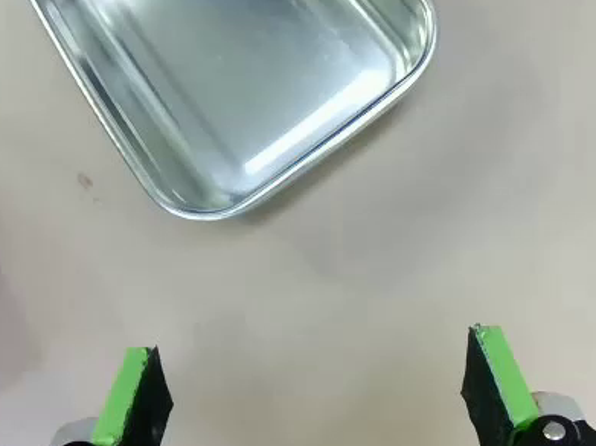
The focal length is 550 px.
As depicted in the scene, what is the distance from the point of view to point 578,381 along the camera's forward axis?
8.72 inches

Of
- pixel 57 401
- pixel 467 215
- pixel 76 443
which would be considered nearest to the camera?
pixel 76 443

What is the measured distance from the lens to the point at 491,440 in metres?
0.11

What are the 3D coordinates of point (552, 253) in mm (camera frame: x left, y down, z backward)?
(-113, 15, -227)

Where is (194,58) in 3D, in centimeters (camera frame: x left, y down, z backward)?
(5.0, -8.0, -25.7)

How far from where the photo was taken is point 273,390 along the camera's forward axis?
0.791 ft

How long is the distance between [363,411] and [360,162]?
111 mm

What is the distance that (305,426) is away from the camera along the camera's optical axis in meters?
0.24

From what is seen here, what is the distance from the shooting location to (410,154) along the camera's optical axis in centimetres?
24.0

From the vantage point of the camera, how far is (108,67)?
0.24 metres

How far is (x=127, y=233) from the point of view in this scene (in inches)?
10.08

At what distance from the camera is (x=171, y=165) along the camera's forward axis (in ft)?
0.79

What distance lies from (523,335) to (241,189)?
0.14 metres

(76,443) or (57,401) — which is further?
(57,401)

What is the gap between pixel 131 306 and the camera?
0.831 feet

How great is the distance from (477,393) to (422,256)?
11.3cm

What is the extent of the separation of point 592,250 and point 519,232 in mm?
37

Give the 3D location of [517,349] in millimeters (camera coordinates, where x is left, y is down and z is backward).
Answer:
(-97, 56, -227)

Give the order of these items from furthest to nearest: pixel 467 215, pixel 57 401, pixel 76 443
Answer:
pixel 57 401, pixel 467 215, pixel 76 443

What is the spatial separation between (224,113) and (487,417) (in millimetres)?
184

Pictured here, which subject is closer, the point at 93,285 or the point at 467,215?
the point at 467,215

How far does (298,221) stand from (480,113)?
0.10 m

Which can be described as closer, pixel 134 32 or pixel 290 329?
pixel 290 329
